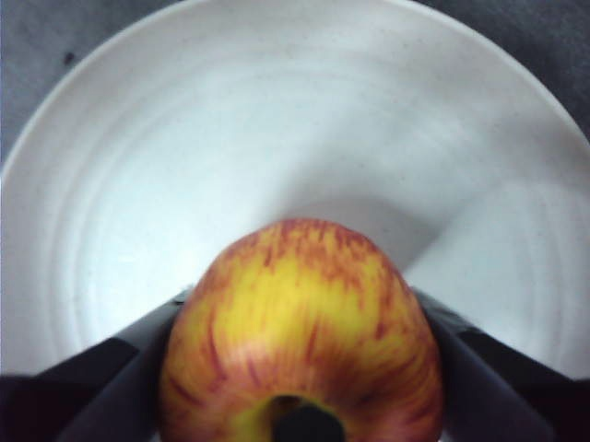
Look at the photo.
further back: the apple @ (300, 331) or pixel (513, 106) = Pixel (513, 106)
distance between the apple @ (300, 331) and pixel (513, 106) = 0.105m
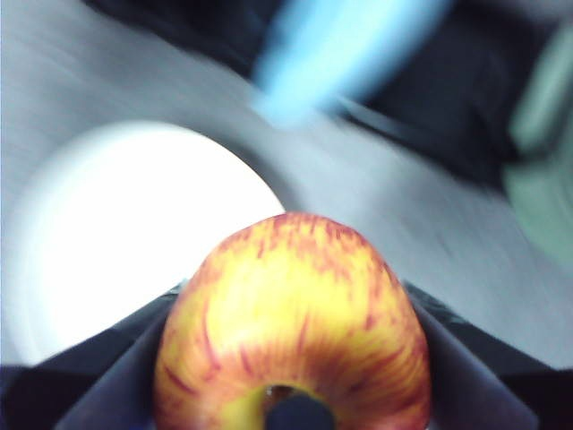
further back: the plate @ (135, 233) or the apple @ (291, 327) = The plate
distance between the plate @ (135, 233) and pixel (170, 306) = 0.211m
